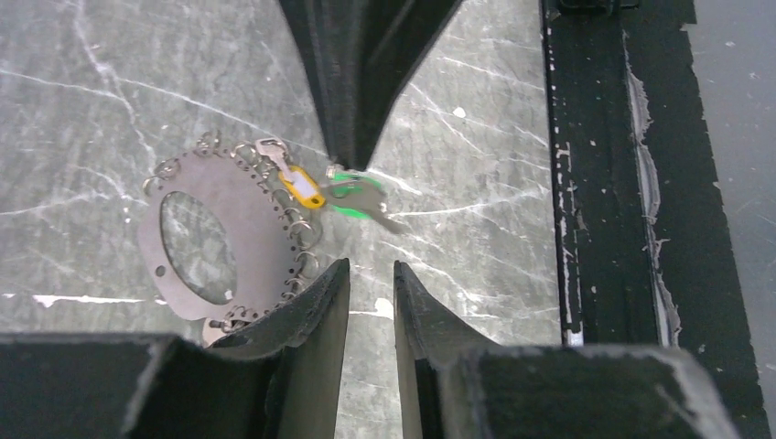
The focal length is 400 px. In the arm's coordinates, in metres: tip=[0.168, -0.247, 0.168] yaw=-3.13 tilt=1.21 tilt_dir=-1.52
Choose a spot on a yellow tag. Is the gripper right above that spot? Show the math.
Yellow tag: at (306, 191)
Spot straight below the gripper: (405, 311)
Error right in the image ≈ -0.080 m
Error up in the image ≈ 0.096 m
Image right, in the arm's axes = (cos(yaw), sin(yaw)) = (cos(-3.13), sin(-3.13)) = (-1.000, -0.012)
Image up, in the arm's axes = (-sin(yaw), cos(yaw)) = (0.012, -1.000)
Move = error right × image right + error up × image up = -0.080 × (-1.000, -0.012) + 0.096 × (0.012, -1.000) = (0.081, -0.095) m
Goal = tip + move = (0.168, -0.247) + (0.081, -0.095) = (0.249, -0.342) m
Length of the move = √(0.081² + (-0.095)²) = 0.125 m
Lined up (within 0.02 m)? 0.125 ≥ 0.02, so no
